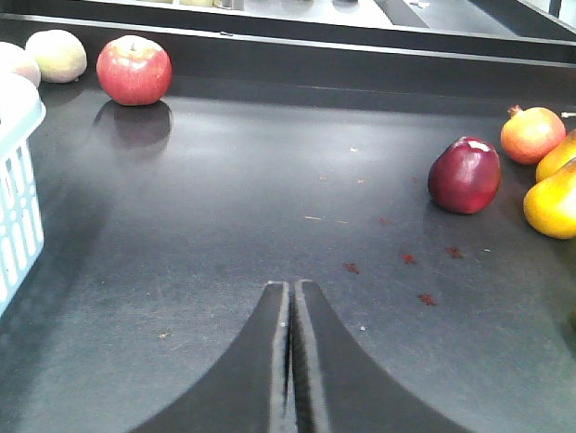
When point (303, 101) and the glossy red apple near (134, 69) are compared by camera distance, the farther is point (303, 101).
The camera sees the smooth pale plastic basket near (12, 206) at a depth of 353mm.
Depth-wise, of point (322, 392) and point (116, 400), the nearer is point (322, 392).
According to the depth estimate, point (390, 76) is 806mm from the camera.
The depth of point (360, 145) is 663mm.
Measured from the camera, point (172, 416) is 63mm away.
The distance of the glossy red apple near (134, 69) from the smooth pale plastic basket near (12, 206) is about 335mm.
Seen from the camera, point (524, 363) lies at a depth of 395mm.
